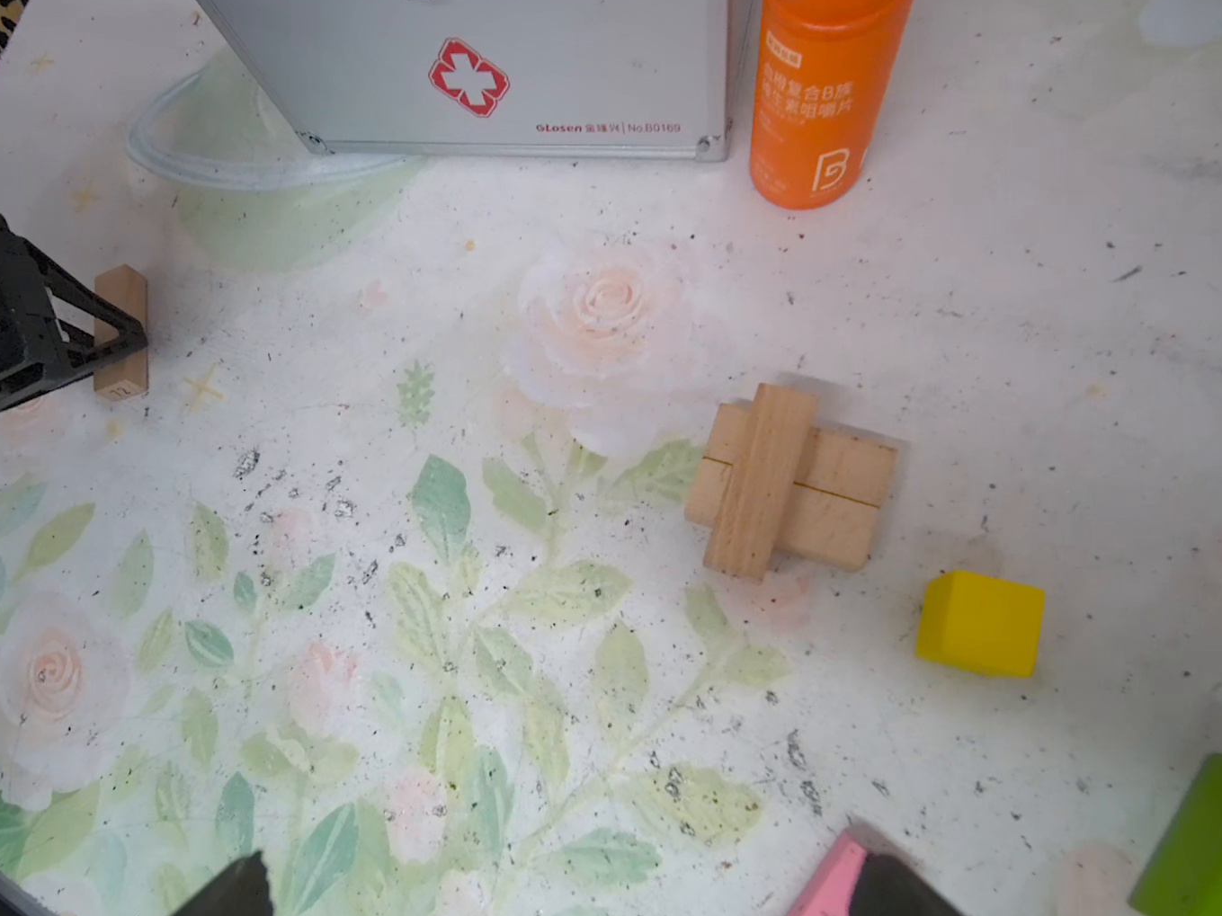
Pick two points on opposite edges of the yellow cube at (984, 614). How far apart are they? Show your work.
Real size ≈ 3.3 cm
Edge pixels: (971, 672), (993, 578)
Apparent size = √((993 − 971)² + (672 − 578)²) = 97 px
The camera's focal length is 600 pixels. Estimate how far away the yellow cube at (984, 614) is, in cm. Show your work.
Distance = focal length × real size / apparent size = 600 × 3.3 / 97 = 20.4 cm
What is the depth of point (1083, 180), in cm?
26.5
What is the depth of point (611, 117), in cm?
29.5
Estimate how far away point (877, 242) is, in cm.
28.0
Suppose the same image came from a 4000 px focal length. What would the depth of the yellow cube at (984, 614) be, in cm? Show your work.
Distance = focal length × real size / apparent size = 4000 × 3.3 / 97 = 136.1 cm
